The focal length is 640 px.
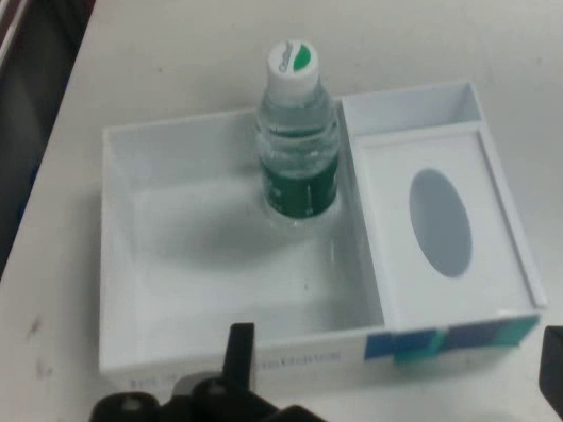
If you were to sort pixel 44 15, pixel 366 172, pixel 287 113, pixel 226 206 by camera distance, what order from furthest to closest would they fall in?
pixel 44 15
pixel 226 206
pixel 366 172
pixel 287 113

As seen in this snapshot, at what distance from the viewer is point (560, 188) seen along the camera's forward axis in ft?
1.836

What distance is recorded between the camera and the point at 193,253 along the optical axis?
552 millimetres

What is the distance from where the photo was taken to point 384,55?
25.35 inches

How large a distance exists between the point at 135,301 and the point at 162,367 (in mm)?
97

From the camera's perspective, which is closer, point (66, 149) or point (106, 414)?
point (106, 414)

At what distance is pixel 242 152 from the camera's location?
58.1cm

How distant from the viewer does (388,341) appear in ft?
1.462

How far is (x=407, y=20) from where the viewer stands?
0.664 metres

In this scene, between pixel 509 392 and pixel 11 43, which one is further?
pixel 11 43

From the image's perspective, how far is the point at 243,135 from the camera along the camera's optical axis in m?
0.564

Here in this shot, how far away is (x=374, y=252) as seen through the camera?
1.508ft

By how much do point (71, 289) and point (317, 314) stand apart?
0.208 metres

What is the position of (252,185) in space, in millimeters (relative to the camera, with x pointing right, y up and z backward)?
(-26, 23, -581)

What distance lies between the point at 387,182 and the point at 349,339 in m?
0.127

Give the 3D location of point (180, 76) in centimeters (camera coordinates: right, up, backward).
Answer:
(-10.1, 13.5, -64.9)

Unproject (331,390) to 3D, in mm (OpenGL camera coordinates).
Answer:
(38, -137, -488)

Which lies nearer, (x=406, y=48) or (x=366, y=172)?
(x=366, y=172)

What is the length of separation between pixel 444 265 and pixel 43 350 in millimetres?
322

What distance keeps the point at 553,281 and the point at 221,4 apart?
1.411 ft

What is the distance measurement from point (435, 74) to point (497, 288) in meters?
0.264

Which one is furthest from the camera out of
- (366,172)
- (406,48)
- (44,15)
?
(44,15)

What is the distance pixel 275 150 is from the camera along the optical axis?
0.460 m
